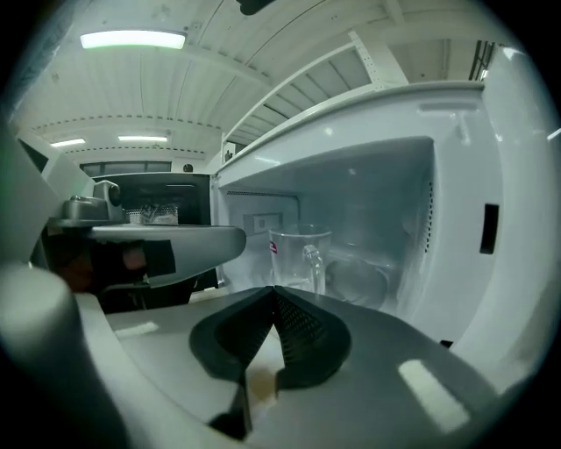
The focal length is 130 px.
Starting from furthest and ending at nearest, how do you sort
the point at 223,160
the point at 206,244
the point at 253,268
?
the point at 223,160
the point at 253,268
the point at 206,244

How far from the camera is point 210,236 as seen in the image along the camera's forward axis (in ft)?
0.26

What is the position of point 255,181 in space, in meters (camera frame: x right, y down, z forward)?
(-0.035, -0.061, 0.189)

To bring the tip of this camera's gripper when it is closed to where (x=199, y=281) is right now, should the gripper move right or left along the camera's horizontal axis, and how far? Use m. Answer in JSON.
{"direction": "left", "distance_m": 0.153}

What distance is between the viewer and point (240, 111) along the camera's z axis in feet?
7.08

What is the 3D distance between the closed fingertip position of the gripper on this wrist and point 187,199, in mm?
216

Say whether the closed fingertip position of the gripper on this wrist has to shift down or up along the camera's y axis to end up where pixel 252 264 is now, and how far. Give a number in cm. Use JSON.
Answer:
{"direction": "down", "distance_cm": 4.8}

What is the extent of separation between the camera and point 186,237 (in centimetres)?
6.6

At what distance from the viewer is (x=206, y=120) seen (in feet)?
7.50

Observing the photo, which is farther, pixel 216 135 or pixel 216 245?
pixel 216 135

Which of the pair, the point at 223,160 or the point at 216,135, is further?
the point at 216,135

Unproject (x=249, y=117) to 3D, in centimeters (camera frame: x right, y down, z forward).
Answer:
(-31.6, -111.4, 116.8)

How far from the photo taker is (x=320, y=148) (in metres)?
0.08

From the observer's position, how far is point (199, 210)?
0.23 metres

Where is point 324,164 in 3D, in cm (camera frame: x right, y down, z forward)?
(3.8, -4.9, 10.3)

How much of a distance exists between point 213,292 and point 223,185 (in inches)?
8.71

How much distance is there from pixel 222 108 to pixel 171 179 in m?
2.95

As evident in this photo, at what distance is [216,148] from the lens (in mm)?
3594

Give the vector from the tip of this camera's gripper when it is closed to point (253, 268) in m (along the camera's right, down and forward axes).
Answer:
(-0.053, 0.058, 0.194)

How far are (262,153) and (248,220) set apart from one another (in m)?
0.21

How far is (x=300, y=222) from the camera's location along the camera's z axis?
419mm

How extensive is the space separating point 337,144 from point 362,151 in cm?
1.7

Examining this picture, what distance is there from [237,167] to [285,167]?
8.5 cm

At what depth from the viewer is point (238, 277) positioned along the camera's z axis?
10.34 inches

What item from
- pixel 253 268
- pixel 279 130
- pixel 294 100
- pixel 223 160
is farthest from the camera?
pixel 223 160

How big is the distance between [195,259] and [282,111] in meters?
1.56

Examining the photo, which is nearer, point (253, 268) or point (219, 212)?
point (219, 212)
